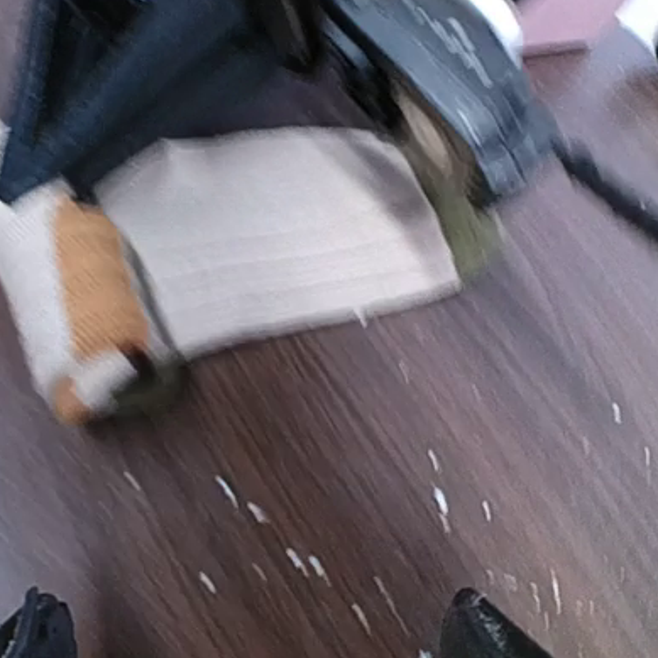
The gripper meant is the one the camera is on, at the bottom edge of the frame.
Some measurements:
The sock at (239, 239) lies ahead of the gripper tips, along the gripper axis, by 11 centimetres.
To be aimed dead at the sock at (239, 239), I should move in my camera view up.
